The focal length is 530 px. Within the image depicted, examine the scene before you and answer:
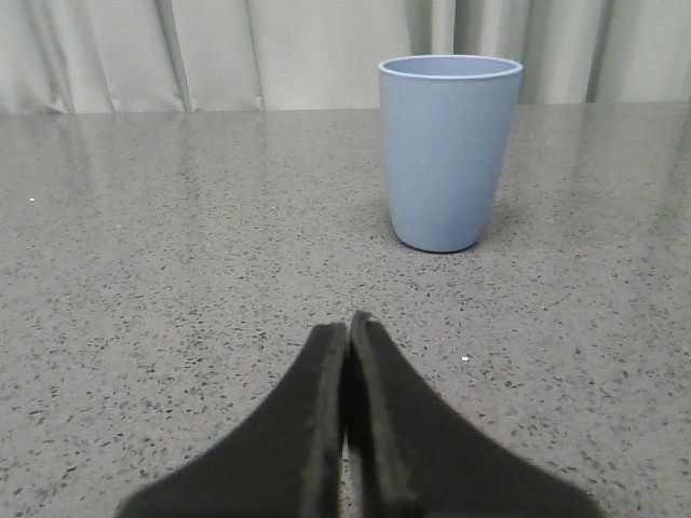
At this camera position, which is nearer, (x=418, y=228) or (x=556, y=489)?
(x=556, y=489)

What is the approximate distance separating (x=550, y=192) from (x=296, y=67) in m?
0.352

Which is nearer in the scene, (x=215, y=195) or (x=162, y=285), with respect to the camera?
(x=162, y=285)

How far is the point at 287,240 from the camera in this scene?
33.6 cm

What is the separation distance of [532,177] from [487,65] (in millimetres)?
147

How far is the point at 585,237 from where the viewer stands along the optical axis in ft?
1.092

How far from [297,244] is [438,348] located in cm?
12.6

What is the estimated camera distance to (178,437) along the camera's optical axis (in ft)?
0.635

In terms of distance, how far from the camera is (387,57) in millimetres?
623

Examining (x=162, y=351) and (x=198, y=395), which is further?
(x=162, y=351)

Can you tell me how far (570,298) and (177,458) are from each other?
7.82 inches

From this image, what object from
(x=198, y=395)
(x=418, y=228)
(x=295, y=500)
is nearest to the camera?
(x=295, y=500)

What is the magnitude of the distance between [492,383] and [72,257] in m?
0.250

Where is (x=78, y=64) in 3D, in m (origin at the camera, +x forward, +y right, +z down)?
(0.607, -0.305, -0.194)

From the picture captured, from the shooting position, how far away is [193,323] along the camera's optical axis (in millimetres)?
257

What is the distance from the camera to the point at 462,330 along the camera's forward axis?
248 mm

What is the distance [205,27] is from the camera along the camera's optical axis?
59.0 centimetres

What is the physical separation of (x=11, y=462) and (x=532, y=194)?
351mm

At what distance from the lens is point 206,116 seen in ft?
2.059

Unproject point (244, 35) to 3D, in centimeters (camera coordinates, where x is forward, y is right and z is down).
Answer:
(60.4, -11.6, -22.7)

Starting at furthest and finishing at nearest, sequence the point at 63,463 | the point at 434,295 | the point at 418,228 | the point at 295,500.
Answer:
1. the point at 418,228
2. the point at 434,295
3. the point at 63,463
4. the point at 295,500

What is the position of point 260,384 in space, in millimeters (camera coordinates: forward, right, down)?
(217, -35, 61)

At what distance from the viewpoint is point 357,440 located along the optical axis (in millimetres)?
96
